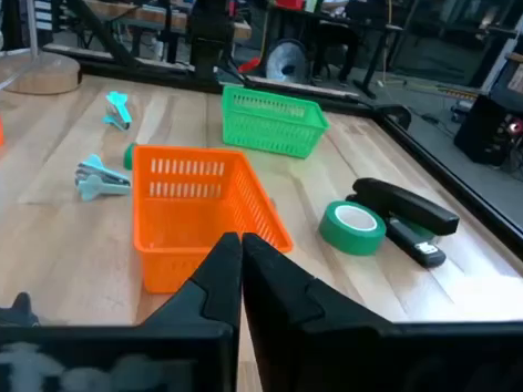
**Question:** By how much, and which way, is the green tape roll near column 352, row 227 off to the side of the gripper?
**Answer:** 13 cm right

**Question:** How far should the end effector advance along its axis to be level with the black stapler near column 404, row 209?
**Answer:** 25 cm

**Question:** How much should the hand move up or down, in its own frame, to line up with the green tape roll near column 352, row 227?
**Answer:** 10 cm down

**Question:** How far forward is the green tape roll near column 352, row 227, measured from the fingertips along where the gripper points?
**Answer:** 22 cm

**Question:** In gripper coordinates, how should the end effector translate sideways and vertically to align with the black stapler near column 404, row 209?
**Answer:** 19 cm right, 9 cm down

